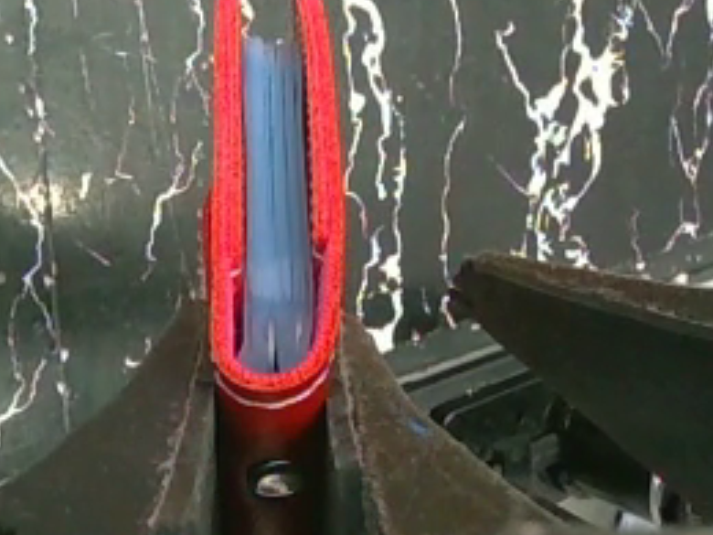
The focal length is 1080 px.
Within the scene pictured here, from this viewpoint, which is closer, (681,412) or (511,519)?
(511,519)

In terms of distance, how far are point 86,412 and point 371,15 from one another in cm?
17.6

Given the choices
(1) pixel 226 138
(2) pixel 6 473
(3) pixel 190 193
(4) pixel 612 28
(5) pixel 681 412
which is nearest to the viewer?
(1) pixel 226 138

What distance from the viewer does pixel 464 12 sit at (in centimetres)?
42.9

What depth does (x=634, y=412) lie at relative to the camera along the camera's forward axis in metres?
0.172

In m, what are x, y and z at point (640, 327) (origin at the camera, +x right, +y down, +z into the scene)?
(0.042, 0.009, 0.162)

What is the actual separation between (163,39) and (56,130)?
0.047 metres

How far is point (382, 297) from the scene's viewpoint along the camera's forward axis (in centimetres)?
43.1

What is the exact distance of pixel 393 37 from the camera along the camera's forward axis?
40.6cm

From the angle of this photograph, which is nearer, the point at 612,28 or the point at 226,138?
the point at 226,138

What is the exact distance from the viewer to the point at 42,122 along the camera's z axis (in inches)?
12.62

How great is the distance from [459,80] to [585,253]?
4.82 inches

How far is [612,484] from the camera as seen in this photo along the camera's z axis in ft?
1.622

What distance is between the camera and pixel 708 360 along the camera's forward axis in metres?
0.156

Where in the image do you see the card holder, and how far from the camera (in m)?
(270, 185), 0.125 m

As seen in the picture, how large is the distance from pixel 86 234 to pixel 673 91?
1.046 ft

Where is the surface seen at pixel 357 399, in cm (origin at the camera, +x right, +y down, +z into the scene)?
(0.0, 1.3, 10.8)

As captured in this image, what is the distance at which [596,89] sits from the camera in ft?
1.618
